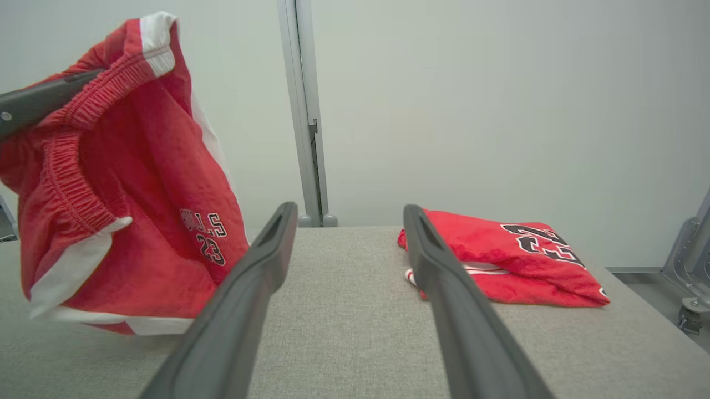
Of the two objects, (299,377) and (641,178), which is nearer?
(299,377)

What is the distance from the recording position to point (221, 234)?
24.6cm

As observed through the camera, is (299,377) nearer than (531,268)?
Yes

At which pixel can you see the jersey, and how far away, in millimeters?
[498,260], 299 millimeters

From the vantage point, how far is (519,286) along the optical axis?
281mm

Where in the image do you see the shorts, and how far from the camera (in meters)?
[138,182], 0.219 meters

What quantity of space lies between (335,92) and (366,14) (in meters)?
0.166

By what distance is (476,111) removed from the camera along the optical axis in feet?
1.996

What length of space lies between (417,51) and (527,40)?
0.227 meters

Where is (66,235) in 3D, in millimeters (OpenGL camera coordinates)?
(-172, -23, -155)

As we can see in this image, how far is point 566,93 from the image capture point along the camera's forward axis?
57.8 cm

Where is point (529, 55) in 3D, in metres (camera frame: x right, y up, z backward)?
(0.371, 0.296, -0.555)

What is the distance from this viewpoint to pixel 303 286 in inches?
12.16

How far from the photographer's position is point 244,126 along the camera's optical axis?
2.140 ft

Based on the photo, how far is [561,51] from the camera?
547mm

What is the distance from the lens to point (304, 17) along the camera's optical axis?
55.6 centimetres

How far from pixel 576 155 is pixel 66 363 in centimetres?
92.5

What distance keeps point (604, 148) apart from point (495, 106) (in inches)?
11.48

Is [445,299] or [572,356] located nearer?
[445,299]
